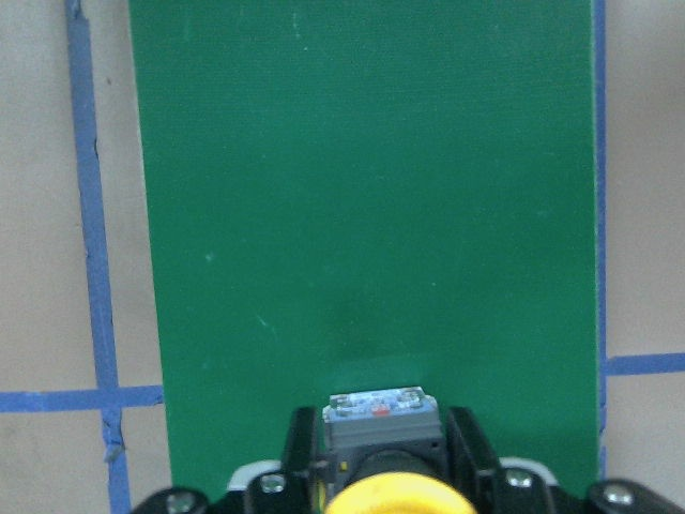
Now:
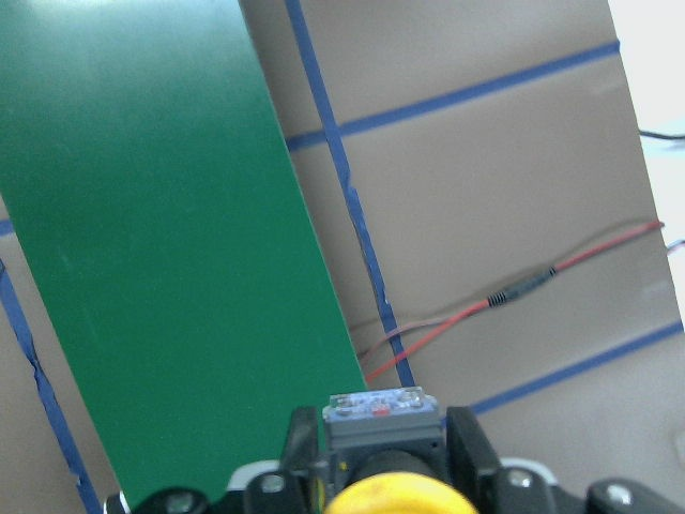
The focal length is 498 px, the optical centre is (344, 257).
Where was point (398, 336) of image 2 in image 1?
out of view
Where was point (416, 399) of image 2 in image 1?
moved
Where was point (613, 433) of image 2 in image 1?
out of view
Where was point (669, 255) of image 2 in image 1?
out of view
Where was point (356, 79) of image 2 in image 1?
[652, 304]
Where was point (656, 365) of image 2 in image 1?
out of view
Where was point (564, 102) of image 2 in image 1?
out of view
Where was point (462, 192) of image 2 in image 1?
out of view
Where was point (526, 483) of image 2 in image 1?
on the gripper
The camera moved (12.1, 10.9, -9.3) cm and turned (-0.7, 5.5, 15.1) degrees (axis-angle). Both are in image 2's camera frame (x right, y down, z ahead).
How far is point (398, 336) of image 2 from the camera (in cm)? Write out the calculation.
In image 1: out of view, so can't triangulate
Depth by eye ≈ 37.3 cm
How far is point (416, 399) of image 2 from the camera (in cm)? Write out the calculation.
In image 1: it moved, so can't triangulate
Depth by eye ≈ 17.0 cm
